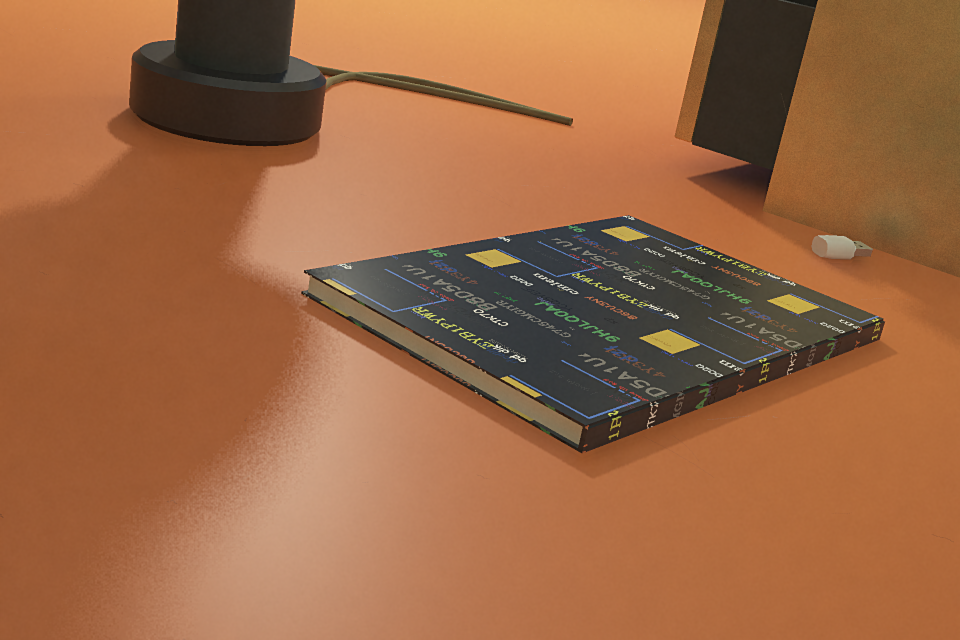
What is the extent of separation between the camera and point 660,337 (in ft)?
1.558

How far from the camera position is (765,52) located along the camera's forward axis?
731mm

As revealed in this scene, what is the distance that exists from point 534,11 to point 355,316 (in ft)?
3.197

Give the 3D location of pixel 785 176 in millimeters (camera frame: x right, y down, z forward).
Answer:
(176, -82, 708)

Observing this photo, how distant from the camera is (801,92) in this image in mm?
692

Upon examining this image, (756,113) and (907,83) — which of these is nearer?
(907,83)

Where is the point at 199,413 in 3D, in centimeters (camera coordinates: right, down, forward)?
(-8.6, 2.9, 37.7)

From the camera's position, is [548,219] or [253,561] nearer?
[253,561]

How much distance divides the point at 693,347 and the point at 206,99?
313 millimetres

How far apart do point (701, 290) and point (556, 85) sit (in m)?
0.478

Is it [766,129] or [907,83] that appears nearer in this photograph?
[907,83]

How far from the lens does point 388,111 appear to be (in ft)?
2.614

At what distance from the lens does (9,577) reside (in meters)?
0.288

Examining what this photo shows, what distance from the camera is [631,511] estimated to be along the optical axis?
14.40 inches

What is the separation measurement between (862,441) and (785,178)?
0.978 feet

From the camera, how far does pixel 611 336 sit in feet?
1.533

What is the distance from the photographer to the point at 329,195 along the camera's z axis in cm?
60.7
